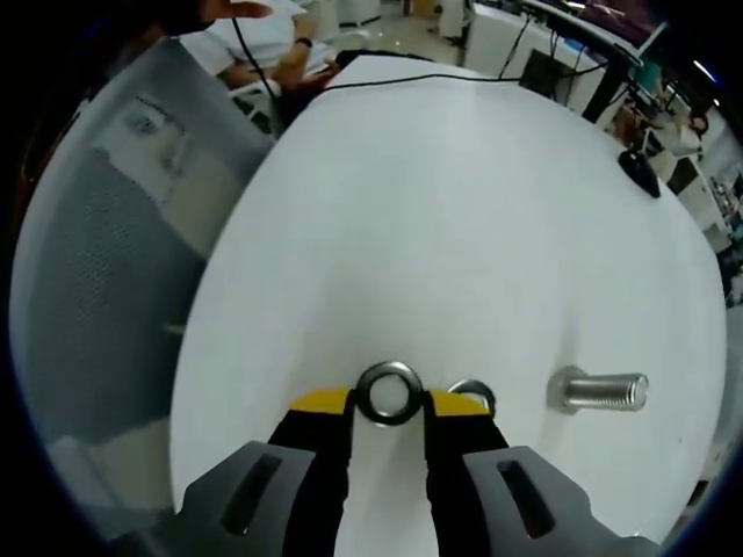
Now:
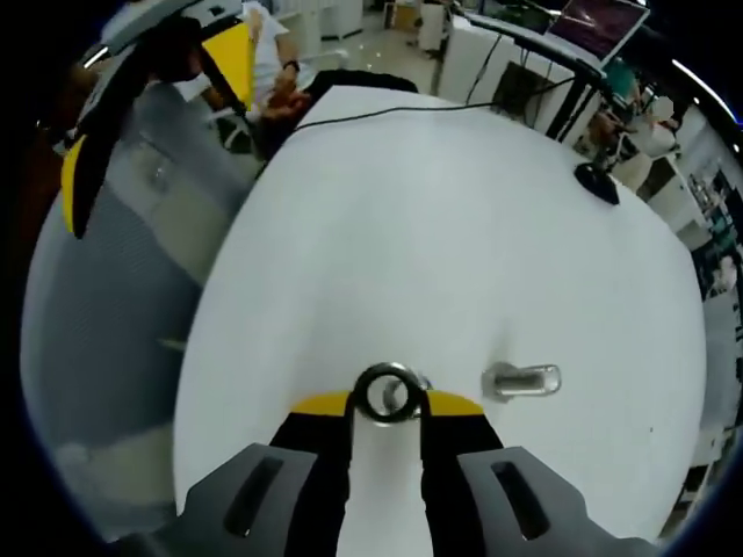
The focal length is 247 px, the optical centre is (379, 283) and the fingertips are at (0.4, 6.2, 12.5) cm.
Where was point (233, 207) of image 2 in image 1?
[248, 177]
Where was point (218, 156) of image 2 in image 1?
[234, 119]
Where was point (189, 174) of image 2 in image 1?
[200, 141]
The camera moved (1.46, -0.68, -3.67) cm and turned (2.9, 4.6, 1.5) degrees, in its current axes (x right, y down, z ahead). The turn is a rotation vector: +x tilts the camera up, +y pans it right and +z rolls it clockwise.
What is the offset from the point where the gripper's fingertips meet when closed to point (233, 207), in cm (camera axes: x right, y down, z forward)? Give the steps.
Same point in image 1: (248, 177)
Lens distortion: too large to triangulate
Estimated depth ≈ 23.5 cm
Right of the camera ≈ -16.5 cm
Down from the camera ≈ -8.7 cm
From the fingertips = (right, down, depth) - fingertips = (-16.5, -8.7, 23.5) - (0.4, 6.2, 12.5) = (-16.9, -14.9, 11.0) cm
Is that point where the fingertips would close? no
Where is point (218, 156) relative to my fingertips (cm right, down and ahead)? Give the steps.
Same point in image 1: (234, 119)
Lens distortion: too large to triangulate
Estimated depth ≈ 19.0 cm
Right of the camera ≈ -16.7 cm
Down from the camera ≈ -13.3 cm
From the fingertips = (right, down, depth) - fingertips = (-16.7, -13.3, 19.0) - (0.4, 6.2, 12.5) = (-17.1, -19.5, 6.5) cm
Is that point where the fingertips would close? no
